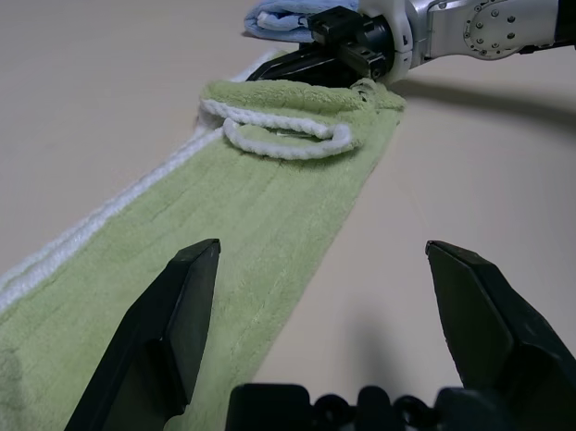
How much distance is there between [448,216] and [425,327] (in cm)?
8.7

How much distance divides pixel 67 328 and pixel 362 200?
0.587 ft

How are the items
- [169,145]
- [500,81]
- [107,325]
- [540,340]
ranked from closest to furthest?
[540,340] < [107,325] < [169,145] < [500,81]

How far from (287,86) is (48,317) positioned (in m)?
0.20

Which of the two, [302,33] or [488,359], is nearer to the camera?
[488,359]

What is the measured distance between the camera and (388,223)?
0.23 metres

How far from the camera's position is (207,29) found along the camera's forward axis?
0.50 metres

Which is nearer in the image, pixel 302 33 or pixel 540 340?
pixel 540 340

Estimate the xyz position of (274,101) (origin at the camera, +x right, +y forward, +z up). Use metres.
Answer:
(-0.010, 0.262, 0.082)

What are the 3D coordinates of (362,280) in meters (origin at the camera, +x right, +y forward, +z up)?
(0.040, 0.195, -0.035)

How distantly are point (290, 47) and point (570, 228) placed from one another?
35.7 centimetres

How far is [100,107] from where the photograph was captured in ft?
1.06

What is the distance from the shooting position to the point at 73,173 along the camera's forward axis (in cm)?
25.2

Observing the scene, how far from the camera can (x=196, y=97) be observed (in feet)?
1.12

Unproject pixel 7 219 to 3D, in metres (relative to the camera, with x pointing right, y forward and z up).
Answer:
(-0.167, 0.217, -0.003)

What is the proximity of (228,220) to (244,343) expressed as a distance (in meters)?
0.07

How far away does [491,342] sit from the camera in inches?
3.20

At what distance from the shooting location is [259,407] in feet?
0.20

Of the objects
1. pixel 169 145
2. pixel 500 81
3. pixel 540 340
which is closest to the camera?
pixel 540 340

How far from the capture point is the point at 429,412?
60mm

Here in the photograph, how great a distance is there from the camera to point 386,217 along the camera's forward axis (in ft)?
0.76

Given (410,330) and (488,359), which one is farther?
(410,330)

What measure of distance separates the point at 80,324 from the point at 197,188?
0.324ft
